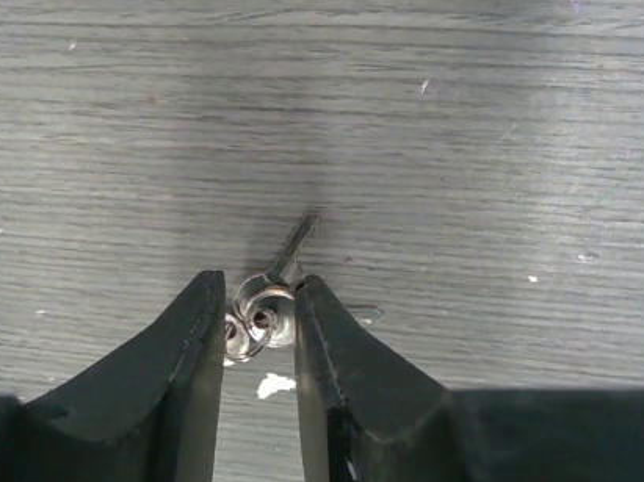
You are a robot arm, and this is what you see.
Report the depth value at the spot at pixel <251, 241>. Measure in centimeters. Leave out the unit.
16
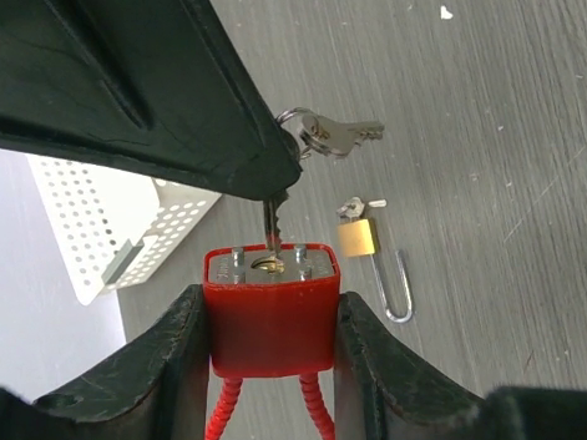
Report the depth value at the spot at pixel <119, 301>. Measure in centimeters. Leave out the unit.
69
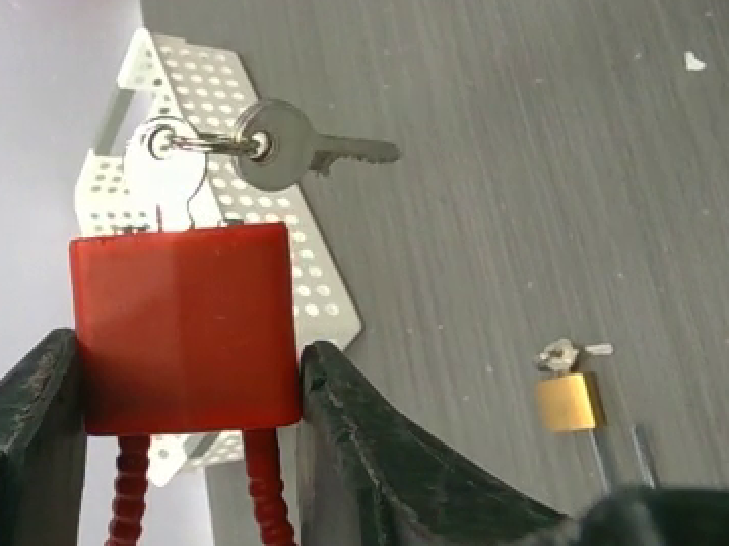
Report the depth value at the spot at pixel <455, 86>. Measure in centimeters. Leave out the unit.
51
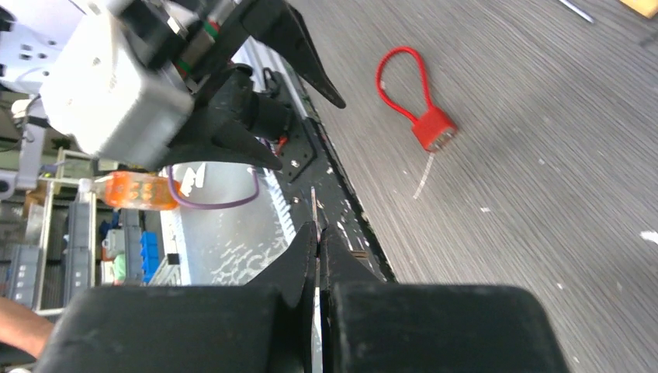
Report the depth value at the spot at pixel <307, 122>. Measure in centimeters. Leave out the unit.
49
